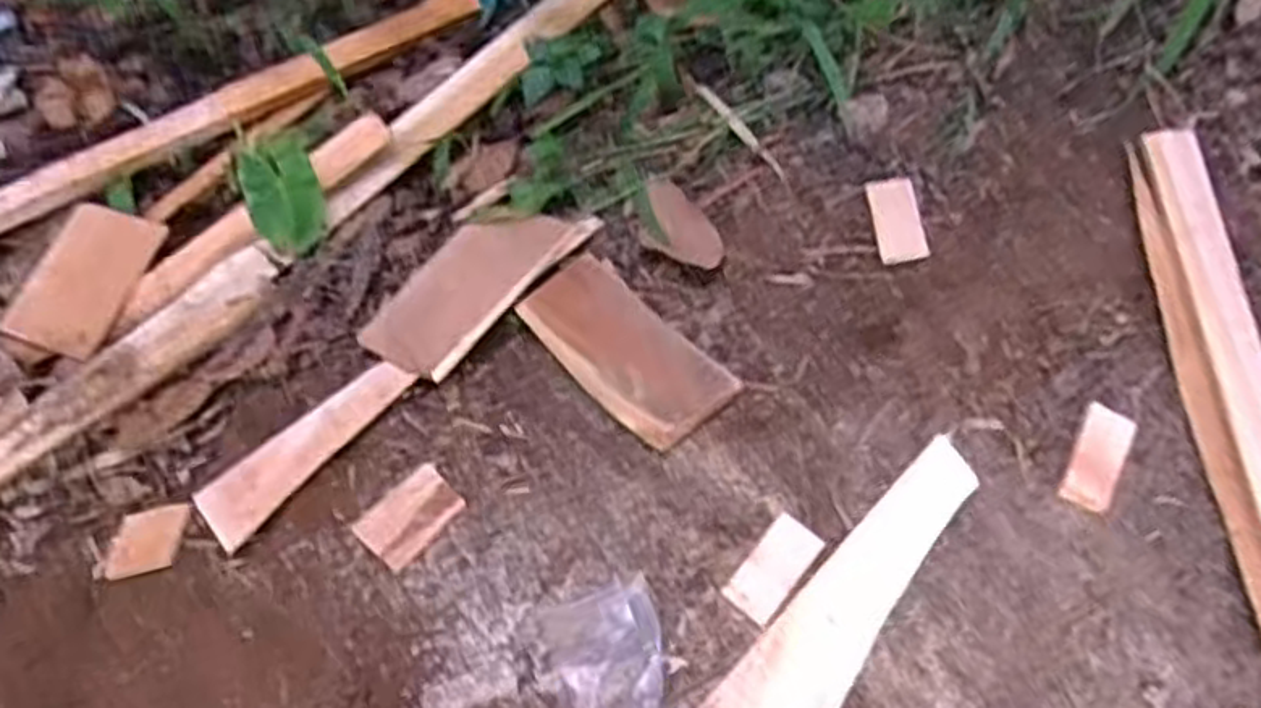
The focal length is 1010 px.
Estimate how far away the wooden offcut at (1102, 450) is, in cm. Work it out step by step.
Edge pixels: (1114, 411), (1079, 506)
Real size ≈ 7.3 cm
Apparent size = √((1114 - 1079)² + (506 - 411)²) = 101 px
Distance = focal length · real size / apparent size = 1010 · 7.3 / 101 = 73.0 cm
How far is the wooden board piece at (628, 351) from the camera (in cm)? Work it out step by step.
Edge pixels: (542, 282), (703, 423)
Real size ≈ 16.8 cm
Apparent size = √((703 - 542)² + (423 - 282)²) = 214 px
Distance = focal length · real size / apparent size = 1010 · 16.8 / 214 = 79.3 cm
